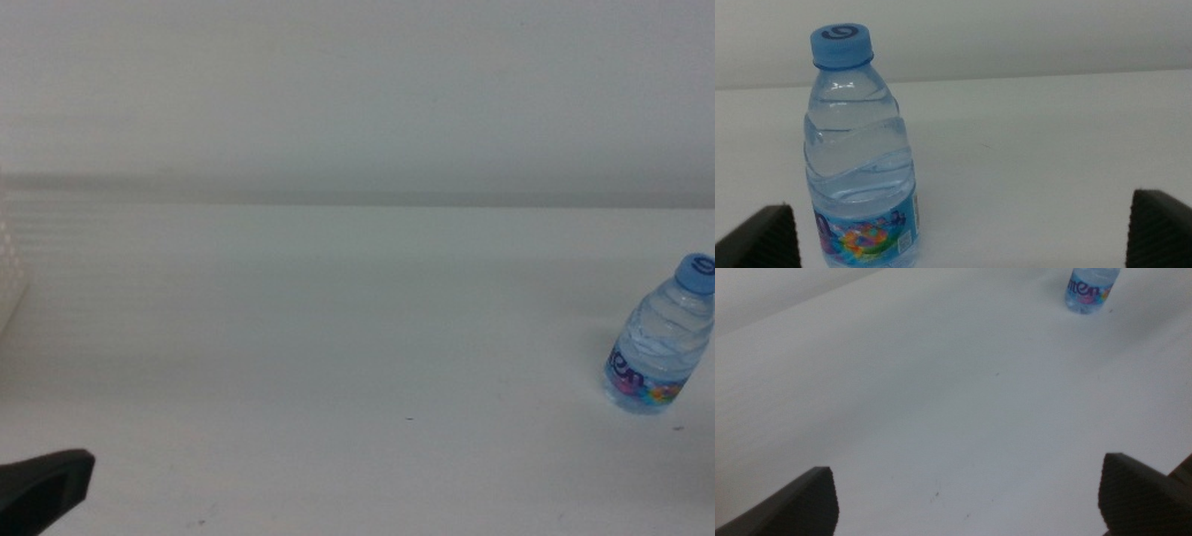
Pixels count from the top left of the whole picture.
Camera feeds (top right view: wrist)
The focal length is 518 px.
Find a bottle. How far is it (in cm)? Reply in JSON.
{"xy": [859, 161], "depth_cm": 28.9}
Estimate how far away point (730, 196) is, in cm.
41.8
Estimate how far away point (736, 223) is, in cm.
38.7
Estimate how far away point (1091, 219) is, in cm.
37.8
